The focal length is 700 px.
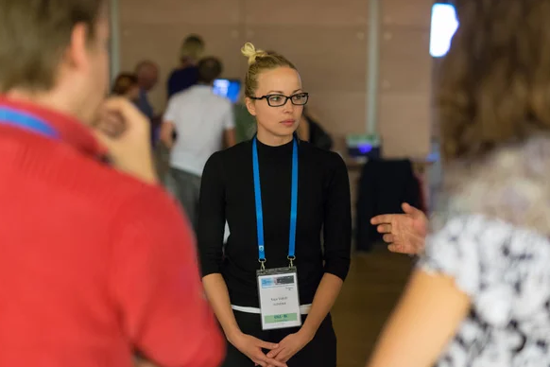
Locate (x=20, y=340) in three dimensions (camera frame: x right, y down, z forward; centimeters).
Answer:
(-32, 20, 88)

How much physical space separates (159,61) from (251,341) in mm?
6044

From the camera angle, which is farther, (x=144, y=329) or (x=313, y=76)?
(x=313, y=76)

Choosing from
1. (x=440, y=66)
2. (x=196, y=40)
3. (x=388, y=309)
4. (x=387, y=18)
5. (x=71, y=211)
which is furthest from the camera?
(x=387, y=18)

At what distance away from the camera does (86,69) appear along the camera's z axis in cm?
95

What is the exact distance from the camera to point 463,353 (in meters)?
1.06

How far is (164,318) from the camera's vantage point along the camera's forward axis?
91 cm

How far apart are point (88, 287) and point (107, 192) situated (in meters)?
0.12

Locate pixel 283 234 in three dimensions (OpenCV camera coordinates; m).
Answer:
(0.03, 0.16, 2.15)

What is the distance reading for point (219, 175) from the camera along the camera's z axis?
7.17 feet

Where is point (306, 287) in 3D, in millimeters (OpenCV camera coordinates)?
(98, 321, 2165)

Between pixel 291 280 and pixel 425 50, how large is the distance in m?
6.04

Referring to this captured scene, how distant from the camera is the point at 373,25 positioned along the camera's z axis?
302 inches

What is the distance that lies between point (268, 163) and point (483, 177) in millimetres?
1169

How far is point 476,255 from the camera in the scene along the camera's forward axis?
105cm

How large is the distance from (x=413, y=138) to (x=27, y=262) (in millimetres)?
7182

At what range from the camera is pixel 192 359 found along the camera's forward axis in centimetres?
95

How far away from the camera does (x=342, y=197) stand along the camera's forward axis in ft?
7.27

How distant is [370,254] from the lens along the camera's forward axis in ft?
23.5

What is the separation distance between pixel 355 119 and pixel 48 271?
708 centimetres

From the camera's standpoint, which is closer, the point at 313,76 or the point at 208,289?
the point at 208,289

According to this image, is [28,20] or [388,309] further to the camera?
[388,309]

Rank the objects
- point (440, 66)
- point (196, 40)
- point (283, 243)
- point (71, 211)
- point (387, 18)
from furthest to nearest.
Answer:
point (387, 18) > point (196, 40) > point (283, 243) > point (440, 66) > point (71, 211)
